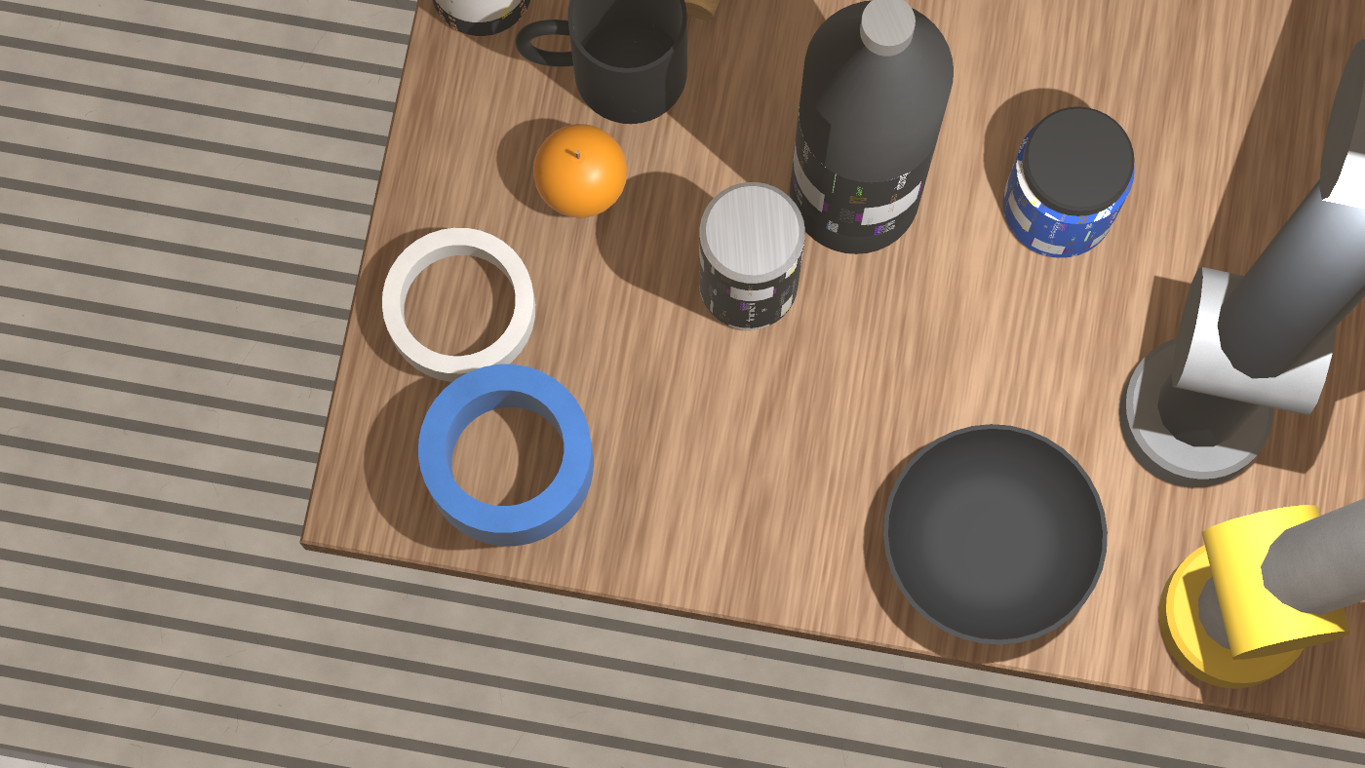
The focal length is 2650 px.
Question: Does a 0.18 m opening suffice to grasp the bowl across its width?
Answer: Yes.

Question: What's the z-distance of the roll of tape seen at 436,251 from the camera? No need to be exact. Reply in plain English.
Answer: 1.8 m or so.

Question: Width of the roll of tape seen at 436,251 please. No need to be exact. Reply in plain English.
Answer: Close to 0.1 m.

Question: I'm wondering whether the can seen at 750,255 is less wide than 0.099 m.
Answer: Yes.

